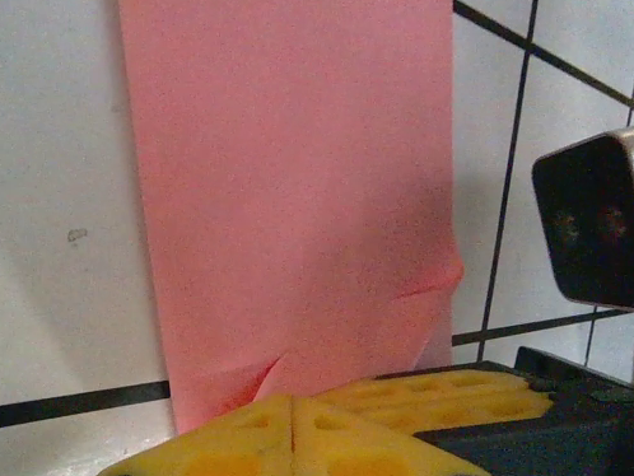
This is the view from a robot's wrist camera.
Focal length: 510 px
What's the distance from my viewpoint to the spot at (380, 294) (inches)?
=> 5.6 inches
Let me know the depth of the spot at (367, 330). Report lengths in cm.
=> 13.9 centimetres
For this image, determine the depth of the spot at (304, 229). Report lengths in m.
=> 0.119 metres
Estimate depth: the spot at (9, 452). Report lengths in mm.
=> 82 millimetres
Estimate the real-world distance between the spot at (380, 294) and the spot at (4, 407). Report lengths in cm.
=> 9.3 centimetres
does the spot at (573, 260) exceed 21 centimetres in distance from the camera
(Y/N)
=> N
